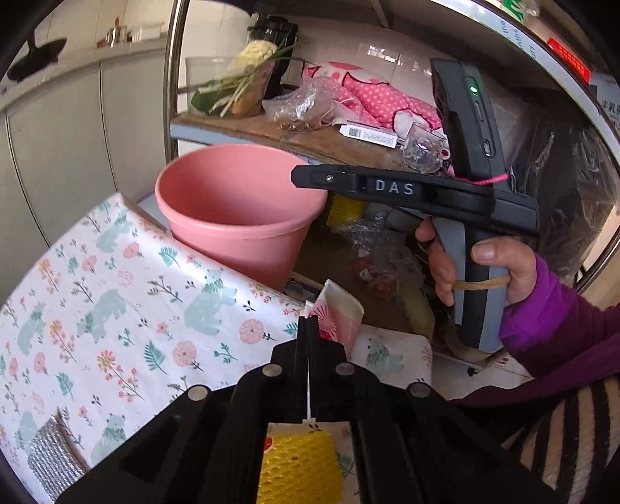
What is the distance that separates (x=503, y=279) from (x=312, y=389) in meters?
0.158

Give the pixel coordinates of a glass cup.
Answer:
[422,149]

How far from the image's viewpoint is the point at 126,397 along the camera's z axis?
0.412ft

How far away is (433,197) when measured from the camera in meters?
0.114

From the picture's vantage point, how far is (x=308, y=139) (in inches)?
16.28

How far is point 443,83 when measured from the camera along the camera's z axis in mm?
92

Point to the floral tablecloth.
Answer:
(116, 295)

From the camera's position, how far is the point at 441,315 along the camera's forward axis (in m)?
0.648

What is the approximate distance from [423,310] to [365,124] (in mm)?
526

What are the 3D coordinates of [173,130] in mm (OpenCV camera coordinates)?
(-327, -322, 448)

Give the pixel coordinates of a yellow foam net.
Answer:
(298, 465)

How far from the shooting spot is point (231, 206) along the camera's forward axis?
414 millimetres

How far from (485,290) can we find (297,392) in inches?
6.16

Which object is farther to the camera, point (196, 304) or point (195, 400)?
point (196, 304)

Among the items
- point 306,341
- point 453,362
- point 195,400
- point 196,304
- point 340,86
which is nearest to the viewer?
point 195,400

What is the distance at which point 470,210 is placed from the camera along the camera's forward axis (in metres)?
0.102

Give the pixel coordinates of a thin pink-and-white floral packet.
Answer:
(337, 314)

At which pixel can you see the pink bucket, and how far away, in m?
[240, 202], 0.417 m

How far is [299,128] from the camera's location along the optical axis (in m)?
0.431

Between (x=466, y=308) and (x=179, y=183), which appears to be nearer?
(x=466, y=308)

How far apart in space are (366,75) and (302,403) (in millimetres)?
727

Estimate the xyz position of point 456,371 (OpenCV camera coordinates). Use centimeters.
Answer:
(54.6, 40.0, 69.3)
